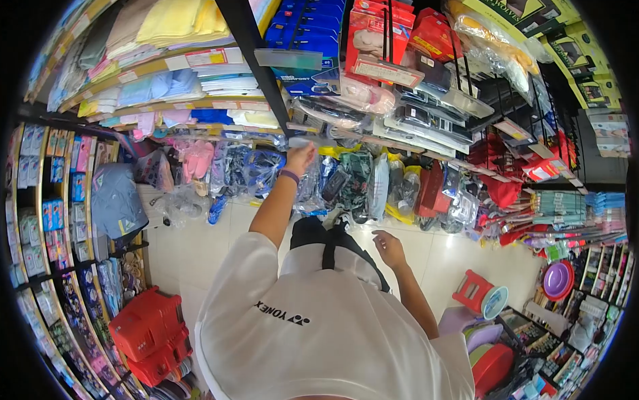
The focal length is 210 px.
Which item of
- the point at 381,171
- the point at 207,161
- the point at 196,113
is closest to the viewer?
the point at 196,113

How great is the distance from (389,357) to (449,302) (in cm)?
195.9

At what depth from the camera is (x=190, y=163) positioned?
1201mm

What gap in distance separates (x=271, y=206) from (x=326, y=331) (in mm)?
319

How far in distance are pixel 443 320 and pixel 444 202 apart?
1381 millimetres

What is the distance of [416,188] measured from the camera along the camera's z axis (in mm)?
1035

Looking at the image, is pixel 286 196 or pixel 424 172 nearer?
pixel 286 196

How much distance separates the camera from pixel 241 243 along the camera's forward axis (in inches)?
14.60

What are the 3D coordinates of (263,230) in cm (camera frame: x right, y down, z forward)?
(-12.0, 6.5, 43.6)

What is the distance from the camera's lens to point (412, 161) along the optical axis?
111.9 cm

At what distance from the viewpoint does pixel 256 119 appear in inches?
25.82

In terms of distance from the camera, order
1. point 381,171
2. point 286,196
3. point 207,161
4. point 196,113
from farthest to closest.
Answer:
point 207,161, point 381,171, point 196,113, point 286,196

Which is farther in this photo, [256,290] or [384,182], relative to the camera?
[384,182]

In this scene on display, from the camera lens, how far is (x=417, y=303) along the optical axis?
0.418 meters

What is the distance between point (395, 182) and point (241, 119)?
0.821 meters

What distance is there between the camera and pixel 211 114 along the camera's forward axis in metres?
0.634

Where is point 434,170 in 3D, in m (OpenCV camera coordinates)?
(0.600, -0.154, 0.959)

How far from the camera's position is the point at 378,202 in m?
1.058

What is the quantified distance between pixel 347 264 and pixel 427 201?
72.6 cm

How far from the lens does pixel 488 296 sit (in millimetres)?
1132

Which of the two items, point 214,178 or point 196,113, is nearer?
point 196,113

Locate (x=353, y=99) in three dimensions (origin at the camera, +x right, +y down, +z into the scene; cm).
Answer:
(8.6, -26.3, 49.2)

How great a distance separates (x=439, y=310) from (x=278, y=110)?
2190 millimetres
